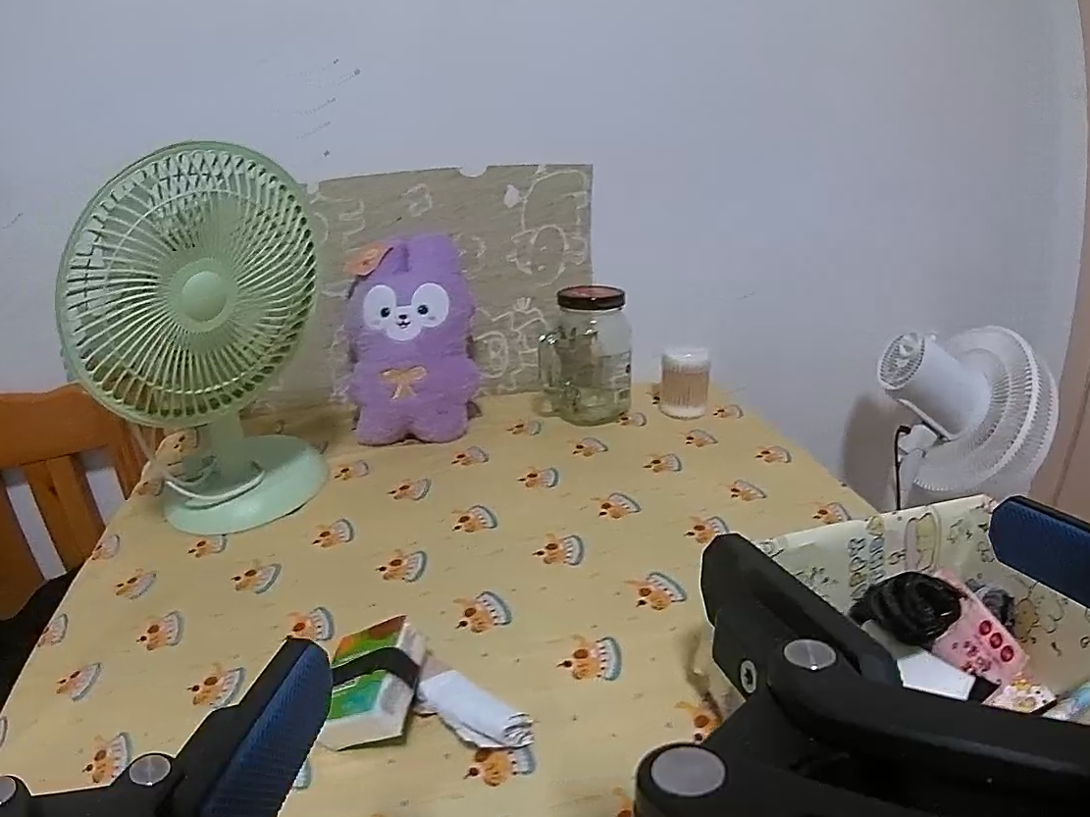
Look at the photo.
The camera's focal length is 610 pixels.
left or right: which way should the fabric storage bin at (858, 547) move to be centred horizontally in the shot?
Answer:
left
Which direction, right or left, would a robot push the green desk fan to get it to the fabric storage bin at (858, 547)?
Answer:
right
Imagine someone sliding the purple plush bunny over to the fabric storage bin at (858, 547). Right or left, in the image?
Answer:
right
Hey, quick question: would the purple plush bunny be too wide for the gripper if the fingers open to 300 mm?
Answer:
nope
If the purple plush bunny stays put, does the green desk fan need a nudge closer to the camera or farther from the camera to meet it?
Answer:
farther
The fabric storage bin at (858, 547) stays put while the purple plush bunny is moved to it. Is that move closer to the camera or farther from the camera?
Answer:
closer
